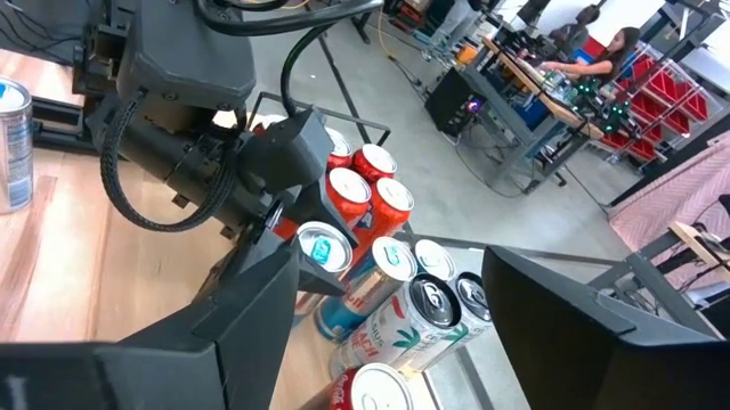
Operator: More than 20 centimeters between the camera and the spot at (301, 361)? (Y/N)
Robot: Y
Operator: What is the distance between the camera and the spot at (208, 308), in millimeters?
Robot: Close to 69 millimeters.
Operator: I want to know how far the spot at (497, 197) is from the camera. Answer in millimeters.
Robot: About 3223 millimeters.
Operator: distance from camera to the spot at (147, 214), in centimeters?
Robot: 46.2 centimeters from the camera.
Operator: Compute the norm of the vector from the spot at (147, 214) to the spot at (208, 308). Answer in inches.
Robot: Approximately 18.1 inches.
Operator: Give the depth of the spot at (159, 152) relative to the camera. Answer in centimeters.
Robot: It's roughly 23.8 centimeters from the lens.
